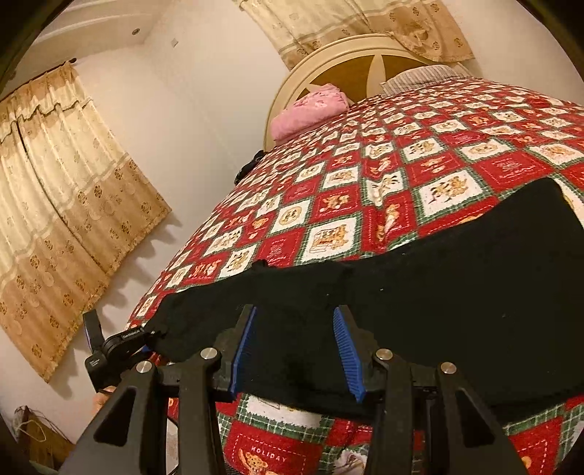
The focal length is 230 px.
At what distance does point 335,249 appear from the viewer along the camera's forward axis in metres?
0.290

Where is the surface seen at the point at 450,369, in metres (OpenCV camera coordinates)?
(0.061, 0.046, 0.063)

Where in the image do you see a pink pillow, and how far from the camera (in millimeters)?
[310,111], 1299 millimeters

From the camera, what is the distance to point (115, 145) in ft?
3.756

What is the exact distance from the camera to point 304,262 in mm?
303

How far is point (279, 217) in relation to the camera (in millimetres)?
466

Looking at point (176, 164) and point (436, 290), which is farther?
point (176, 164)

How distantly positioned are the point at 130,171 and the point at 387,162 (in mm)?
1704

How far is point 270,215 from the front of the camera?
0.501m

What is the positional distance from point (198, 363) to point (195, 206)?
2007mm

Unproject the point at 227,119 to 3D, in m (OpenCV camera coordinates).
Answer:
(-0.680, -1.347, 1.915)

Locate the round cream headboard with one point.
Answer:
(369, 58)

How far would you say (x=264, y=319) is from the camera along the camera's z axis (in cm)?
23.7

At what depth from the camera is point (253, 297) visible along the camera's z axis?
273 mm

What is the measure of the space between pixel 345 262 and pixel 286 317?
0.279 feet

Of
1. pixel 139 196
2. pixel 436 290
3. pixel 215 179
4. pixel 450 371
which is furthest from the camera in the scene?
pixel 215 179

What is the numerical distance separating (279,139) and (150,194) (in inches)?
41.21

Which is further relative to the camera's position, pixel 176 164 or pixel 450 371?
pixel 176 164

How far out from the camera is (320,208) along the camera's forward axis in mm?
398
